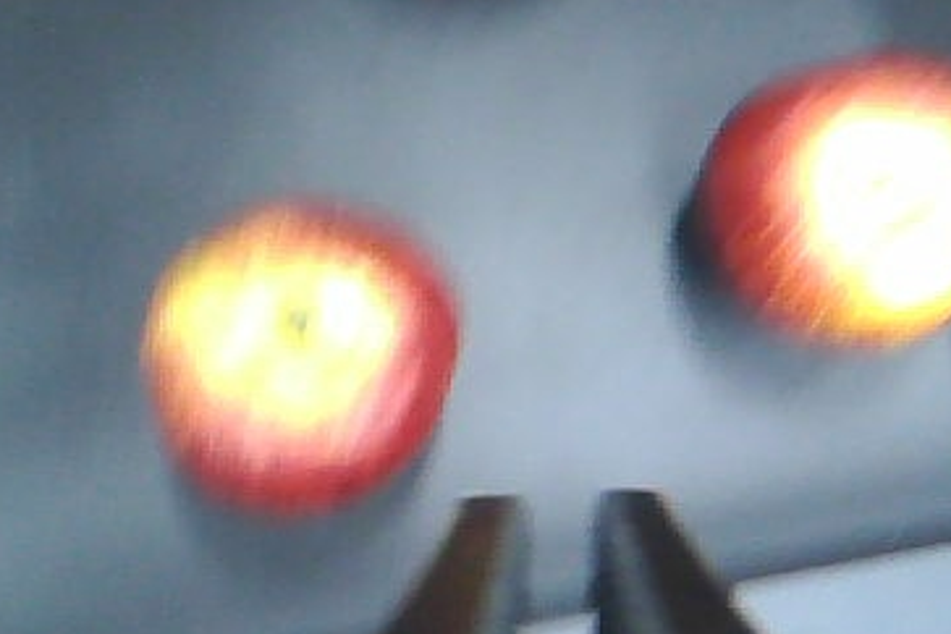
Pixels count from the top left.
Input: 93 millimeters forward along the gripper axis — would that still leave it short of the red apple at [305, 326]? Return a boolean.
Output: true
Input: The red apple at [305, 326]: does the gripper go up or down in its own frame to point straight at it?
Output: down
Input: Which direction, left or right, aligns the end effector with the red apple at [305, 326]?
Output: left
